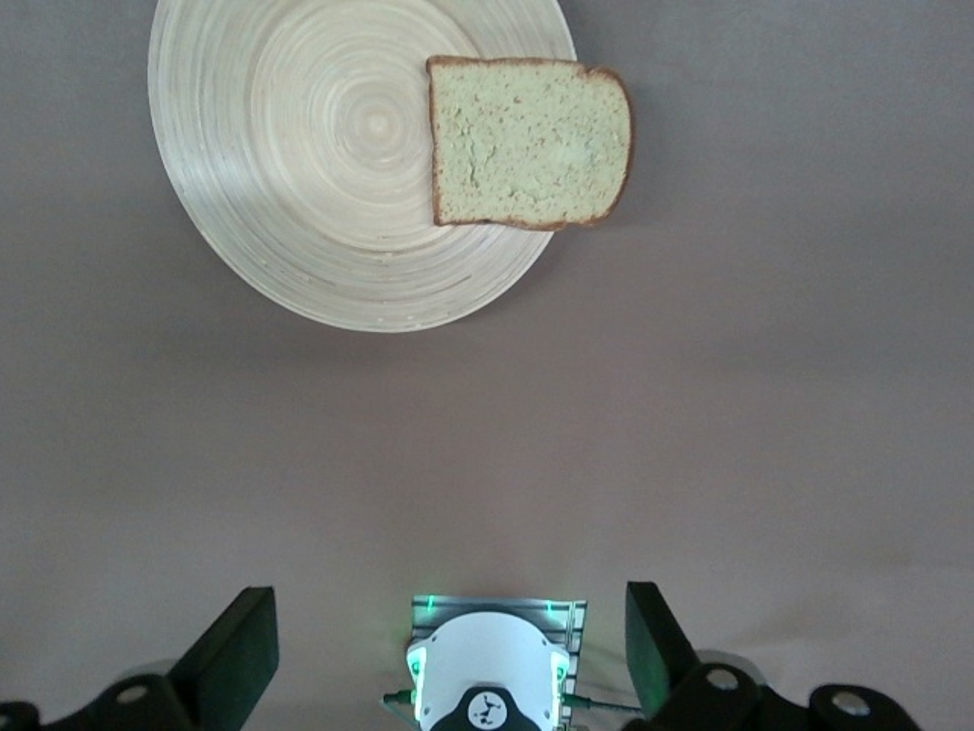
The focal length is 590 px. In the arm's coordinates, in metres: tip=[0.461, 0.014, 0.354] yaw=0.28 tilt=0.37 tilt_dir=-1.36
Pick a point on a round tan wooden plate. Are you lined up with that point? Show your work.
Round tan wooden plate: pixel (305, 153)
Spot straight below the gripper: (487, 263)
Gap right in the picture ≈ -0.139 m
Gap up in the picture ≈ 0.084 m
Picture right, in the arm's axes = (cos(yaw), sin(yaw)) = (cos(0.28), sin(0.28)) = (0.961, 0.276)
Picture up, in the arm's axes = (-sin(yaw), cos(yaw)) = (-0.276, 0.961)
Move = gap right × picture right + gap up × picture up = -0.139 × (0.961, 0.276) + 0.084 × (-0.276, 0.961) = (-0.157, 0.042) m
New position = tip + move = (0.461, 0.014) + (-0.157, 0.042) = (0.304, 0.056) m
Length of the move = √((-0.157)² + 0.042²) = 0.163 m
Lined up (within 0.02 m)? 0.163 ≥ 0.02, so no
